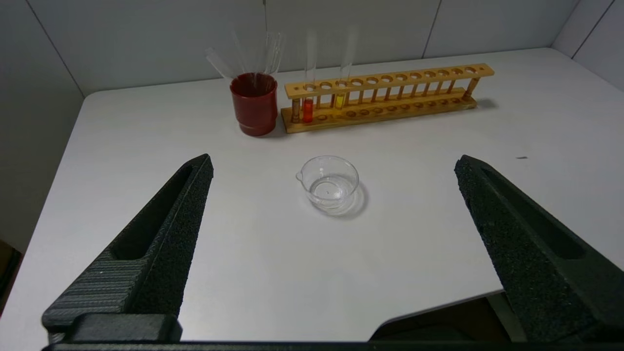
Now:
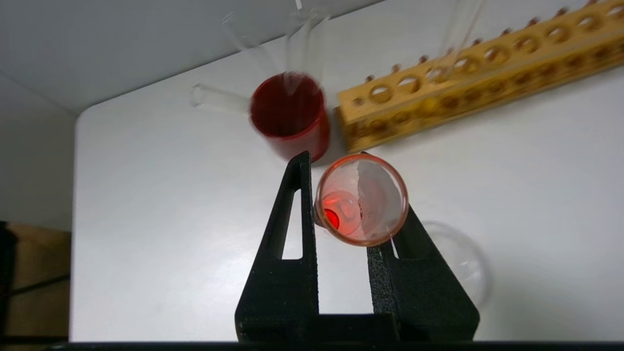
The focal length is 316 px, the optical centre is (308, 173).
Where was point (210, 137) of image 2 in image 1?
[191, 117]
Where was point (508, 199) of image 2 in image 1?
[381, 164]
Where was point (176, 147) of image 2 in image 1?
[163, 119]
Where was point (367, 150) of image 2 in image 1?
[299, 132]
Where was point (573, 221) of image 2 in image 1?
[416, 176]
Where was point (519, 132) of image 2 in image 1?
[390, 134]
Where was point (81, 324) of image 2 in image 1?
[48, 218]
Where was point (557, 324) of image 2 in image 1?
[404, 224]
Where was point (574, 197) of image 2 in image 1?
[417, 165]
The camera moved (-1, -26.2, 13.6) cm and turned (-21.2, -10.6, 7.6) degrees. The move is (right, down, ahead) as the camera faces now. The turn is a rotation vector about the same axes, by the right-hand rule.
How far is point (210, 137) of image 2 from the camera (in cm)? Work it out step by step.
Same point in image 1: (191, 117)
Lens distortion: small
Corrected for the turn = (191, 117) rotated by (21.2, 10.6, -7.6) degrees = (228, 3)
Shift in y = 3 - 137 = -134 px
Pixels from centre = 3 - 173 = -170 px
Depth = (focal length × move down - pixels from centre × move ahead) / shift = (316 × (-26.2) - (-170) × 13.6) / (-134) = (-8279.2 - (-2312)) / (-134) = -5967.2 / (-134) = 44.5 cm
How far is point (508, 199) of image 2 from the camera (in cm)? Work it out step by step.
Same point in image 1: (381, 164)
Lens distortion: small
Corrected for the turn = (381, 164) rotated by (21.2, 10.6, -7.6) degrees = (446, 19)
Shift in y = 19 - 199 = -180 px
Pixels from centre = 19 - 173 = -154 px
Depth = (focal length × move down - pixels from centre × move ahead) / shift = (316 × (-26.2) - (-154) × 13.6) / (-180) = (-8279.2 - (-2094.4)) / (-180) = -6184.8 / (-180) = 34.4 cm
